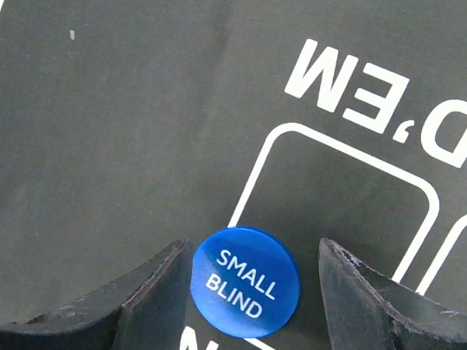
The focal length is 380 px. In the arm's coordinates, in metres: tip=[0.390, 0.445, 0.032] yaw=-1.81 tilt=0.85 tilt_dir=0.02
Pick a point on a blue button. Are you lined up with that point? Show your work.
Blue button: pixel (244, 282)
Spot straight below the gripper: (257, 265)
Error right in the picture ~ -0.005 m
Error up in the picture ~ -0.007 m
Picture right, in the arm's axes = (cos(yaw), sin(yaw)) = (cos(-1.81), sin(-1.81)) = (-0.237, -0.972)
Picture up, in the arm's axes = (-sin(yaw), cos(yaw)) = (0.972, -0.237)
Move = error right * picture right + error up * picture up = -0.005 * (-0.237, -0.972) + (-0.007) * (0.972, -0.237) = (-0.006, 0.007) m
Goal = tip + move = (0.390, 0.445) + (-0.006, 0.007) = (0.384, 0.452) m
Distance to move = sqrt((-0.006)**2 + 0.007**2) = 0.009 m
Lined up (within 0.02 m)? 0.009 < 0.02, so yes
